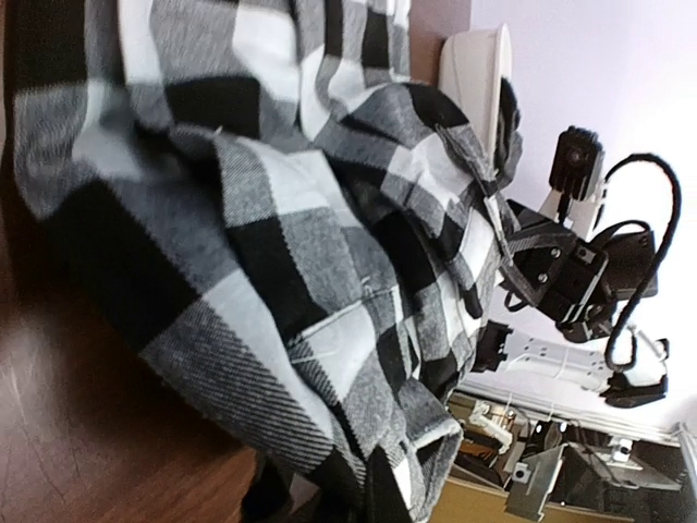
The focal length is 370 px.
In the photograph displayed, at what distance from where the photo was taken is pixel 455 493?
2.56 meters

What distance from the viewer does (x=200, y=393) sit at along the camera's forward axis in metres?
0.07

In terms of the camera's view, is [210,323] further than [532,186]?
No

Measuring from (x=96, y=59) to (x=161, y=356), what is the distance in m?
0.08

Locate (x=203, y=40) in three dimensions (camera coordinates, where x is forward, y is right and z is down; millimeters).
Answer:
(101, -53, -79)

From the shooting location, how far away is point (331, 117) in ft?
0.57

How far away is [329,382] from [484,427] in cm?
147.0

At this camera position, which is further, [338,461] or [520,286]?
[520,286]

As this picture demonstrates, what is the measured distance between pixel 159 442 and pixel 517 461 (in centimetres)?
98.6

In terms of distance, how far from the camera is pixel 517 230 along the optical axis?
222mm

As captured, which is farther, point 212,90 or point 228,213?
point 212,90

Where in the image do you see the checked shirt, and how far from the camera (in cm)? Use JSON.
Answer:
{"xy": [273, 251], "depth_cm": 8.7}

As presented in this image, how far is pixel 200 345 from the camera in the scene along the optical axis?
0.07 m

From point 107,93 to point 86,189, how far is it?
37 millimetres

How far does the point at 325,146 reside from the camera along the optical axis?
16.8 centimetres

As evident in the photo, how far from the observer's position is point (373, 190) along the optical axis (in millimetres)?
157

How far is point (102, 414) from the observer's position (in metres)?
0.11

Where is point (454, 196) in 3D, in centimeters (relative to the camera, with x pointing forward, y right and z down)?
(17.2, 4.7, -3.7)
